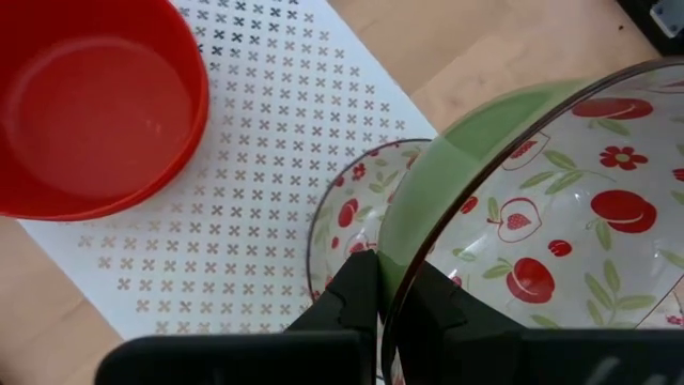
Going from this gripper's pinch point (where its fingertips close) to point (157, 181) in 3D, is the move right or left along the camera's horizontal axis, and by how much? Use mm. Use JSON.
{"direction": "left", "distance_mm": 93}

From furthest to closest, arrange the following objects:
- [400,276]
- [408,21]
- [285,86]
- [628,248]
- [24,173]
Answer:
[408,21] > [285,86] > [24,173] > [628,248] > [400,276]

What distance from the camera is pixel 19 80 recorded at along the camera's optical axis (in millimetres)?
181

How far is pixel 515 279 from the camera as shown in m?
0.15

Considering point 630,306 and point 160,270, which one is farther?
point 160,270

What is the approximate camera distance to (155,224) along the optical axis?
19.9 cm

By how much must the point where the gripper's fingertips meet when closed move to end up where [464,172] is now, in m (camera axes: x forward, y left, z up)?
(-0.031, -0.017, 0.024)

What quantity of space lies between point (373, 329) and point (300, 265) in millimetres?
157

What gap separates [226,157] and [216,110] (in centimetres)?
3.2

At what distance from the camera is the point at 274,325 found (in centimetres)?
20.5

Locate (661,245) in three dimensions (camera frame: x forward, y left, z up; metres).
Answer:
(0.141, -0.131, -0.020)

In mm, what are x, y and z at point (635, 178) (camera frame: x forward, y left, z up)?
(134, -113, 7)

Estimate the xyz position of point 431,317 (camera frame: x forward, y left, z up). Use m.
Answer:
(0.064, -0.016, -0.022)

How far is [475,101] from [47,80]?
417 mm

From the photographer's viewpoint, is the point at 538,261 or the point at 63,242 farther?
the point at 63,242

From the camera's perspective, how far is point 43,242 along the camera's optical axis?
186 millimetres

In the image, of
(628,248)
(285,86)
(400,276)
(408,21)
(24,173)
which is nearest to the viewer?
(400,276)

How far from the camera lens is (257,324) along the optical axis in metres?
0.20

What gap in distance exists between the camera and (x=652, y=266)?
0.14m

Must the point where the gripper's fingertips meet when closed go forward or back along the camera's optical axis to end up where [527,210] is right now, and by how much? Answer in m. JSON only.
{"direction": "forward", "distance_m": 0.036}

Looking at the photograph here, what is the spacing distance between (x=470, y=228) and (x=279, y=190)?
4.74 inches

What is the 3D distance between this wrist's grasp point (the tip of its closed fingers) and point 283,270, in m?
0.12

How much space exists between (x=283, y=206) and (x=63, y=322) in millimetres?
268

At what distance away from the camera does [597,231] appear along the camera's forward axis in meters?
0.14

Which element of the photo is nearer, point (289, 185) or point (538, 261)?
point (538, 261)

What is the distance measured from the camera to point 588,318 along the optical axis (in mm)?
148

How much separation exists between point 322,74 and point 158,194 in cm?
13.1
